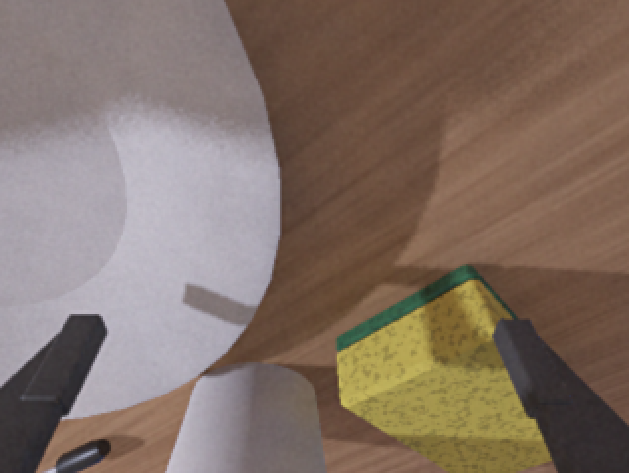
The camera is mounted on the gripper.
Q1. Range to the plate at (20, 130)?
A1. Roughly 4 in.

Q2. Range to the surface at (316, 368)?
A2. Roughly 7 in.

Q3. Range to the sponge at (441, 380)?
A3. Roughly 5 in.

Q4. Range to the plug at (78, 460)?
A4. Roughly 8 in.

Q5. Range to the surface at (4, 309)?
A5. Roughly 5 in.

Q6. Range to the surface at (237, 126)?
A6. Roughly 3 in.

